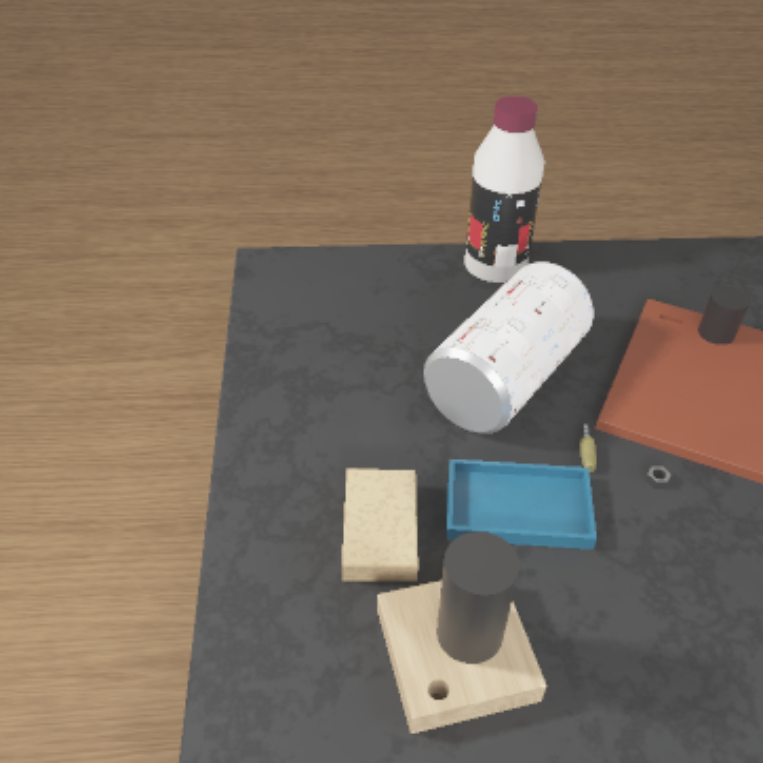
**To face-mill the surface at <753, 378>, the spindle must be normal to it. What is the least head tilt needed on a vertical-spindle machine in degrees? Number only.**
0

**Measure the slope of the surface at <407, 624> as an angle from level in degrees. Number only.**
0

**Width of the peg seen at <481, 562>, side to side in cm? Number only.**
3.5

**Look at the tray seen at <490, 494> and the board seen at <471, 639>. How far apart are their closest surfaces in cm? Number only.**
3.0

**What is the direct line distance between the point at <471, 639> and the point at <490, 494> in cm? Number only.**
13.0

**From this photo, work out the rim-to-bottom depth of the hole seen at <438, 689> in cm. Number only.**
1.6

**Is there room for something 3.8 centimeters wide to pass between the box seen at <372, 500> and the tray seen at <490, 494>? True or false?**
false

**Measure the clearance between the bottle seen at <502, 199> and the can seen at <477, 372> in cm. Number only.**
4.9

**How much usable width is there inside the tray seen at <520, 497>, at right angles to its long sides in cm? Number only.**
4.9

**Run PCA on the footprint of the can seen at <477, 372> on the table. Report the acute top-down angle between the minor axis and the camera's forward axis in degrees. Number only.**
53

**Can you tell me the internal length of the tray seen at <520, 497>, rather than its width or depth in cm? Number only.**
8.1

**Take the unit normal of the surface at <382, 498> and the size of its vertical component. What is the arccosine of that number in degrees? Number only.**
0

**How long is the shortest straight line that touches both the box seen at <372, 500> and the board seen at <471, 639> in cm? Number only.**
1.3

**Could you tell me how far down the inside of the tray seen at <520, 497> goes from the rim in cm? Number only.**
0.8

